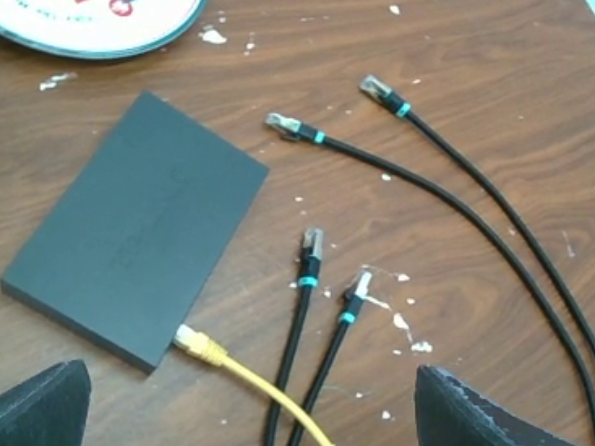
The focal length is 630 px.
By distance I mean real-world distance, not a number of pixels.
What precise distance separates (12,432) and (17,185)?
31.8cm

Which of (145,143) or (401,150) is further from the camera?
(401,150)

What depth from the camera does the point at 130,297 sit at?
362 millimetres

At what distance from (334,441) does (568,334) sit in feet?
0.759

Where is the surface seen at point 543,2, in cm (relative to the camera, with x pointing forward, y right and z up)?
(68.5, 25.8, 23.0)

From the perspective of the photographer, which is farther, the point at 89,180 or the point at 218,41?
the point at 218,41

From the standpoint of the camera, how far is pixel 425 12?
603 mm

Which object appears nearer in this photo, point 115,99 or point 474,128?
point 115,99

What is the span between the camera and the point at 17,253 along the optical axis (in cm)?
34.7

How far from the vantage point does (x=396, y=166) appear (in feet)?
1.659

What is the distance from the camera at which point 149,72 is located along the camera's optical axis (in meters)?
0.460

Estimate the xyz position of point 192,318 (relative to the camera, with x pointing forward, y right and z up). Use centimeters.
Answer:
(39.6, -6.7, -6.1)

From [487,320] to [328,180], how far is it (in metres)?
0.163

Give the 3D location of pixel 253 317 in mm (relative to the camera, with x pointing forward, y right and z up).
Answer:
(412, -29, -62)

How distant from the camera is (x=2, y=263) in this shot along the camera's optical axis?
0.366 metres

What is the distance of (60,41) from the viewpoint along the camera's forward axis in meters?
0.426

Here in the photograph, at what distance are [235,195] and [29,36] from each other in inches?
6.62

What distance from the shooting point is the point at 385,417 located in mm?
419

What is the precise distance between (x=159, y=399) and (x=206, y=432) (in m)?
0.034

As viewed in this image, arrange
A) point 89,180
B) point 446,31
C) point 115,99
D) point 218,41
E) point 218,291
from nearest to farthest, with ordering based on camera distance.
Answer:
point 89,180 → point 218,291 → point 115,99 → point 218,41 → point 446,31

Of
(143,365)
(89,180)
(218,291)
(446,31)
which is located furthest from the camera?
(446,31)

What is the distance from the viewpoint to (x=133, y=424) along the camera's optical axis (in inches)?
14.02

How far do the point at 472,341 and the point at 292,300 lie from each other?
0.146m
